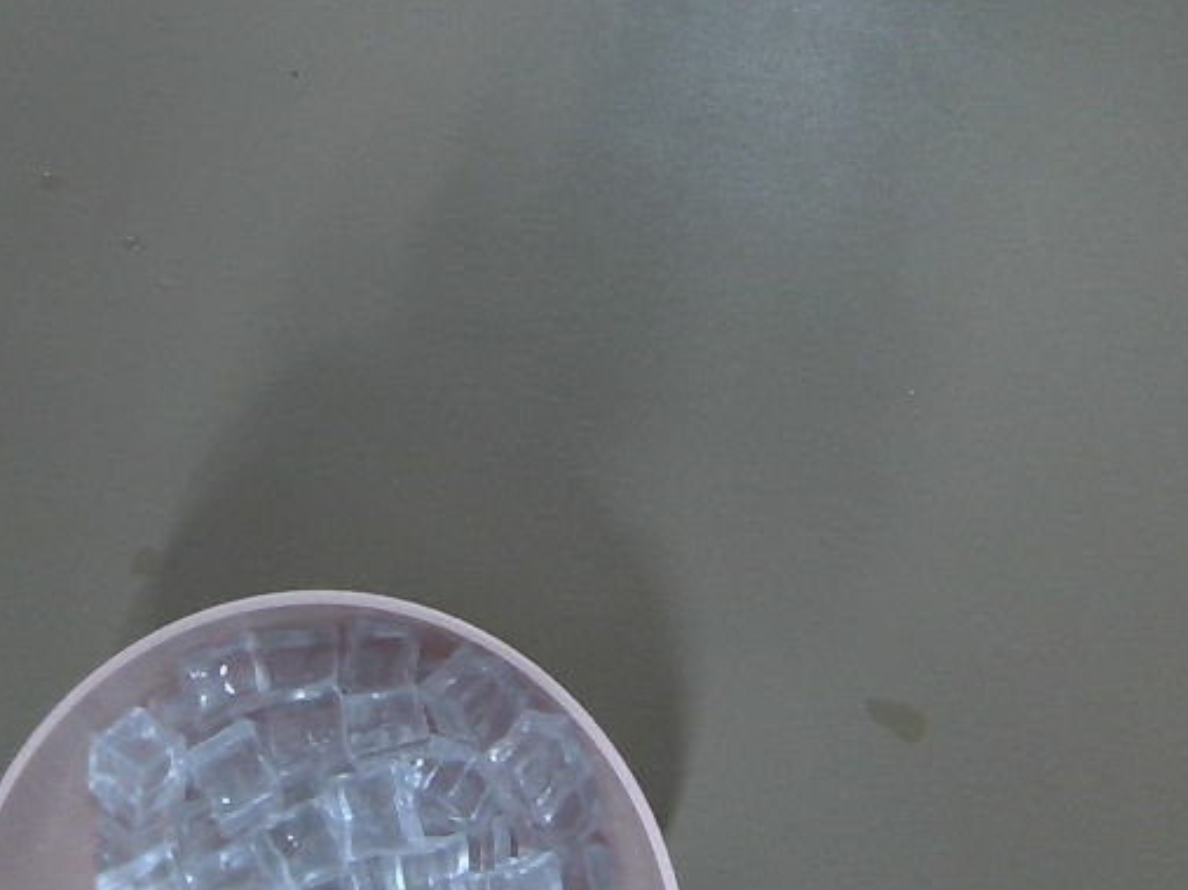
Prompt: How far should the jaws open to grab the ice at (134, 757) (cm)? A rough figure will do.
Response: ~3 centimetres

